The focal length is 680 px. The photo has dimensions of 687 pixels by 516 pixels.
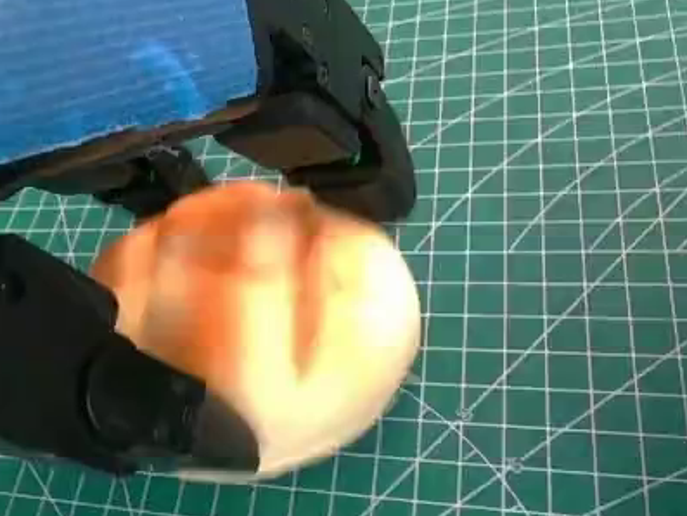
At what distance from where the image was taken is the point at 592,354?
168 millimetres

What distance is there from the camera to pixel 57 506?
0.543ft

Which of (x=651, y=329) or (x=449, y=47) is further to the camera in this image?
(x=449, y=47)

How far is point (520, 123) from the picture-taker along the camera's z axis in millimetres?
212

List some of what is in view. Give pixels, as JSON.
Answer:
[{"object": "round pale bread roll", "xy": [276, 317]}]

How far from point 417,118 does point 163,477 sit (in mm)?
132

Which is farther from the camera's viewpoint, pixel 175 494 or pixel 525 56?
pixel 525 56

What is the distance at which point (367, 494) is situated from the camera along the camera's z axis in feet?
0.514

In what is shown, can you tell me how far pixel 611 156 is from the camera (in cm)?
20.0

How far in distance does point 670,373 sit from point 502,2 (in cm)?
14.2

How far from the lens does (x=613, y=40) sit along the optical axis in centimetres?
22.5

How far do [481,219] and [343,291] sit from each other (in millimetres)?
73

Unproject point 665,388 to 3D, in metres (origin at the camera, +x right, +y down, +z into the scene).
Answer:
(0.073, 0.030, 0.161)

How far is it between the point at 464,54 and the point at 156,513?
171mm

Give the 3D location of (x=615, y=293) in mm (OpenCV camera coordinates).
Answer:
(67, 9, 176)

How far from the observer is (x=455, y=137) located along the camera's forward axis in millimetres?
213

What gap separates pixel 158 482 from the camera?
0.543 ft
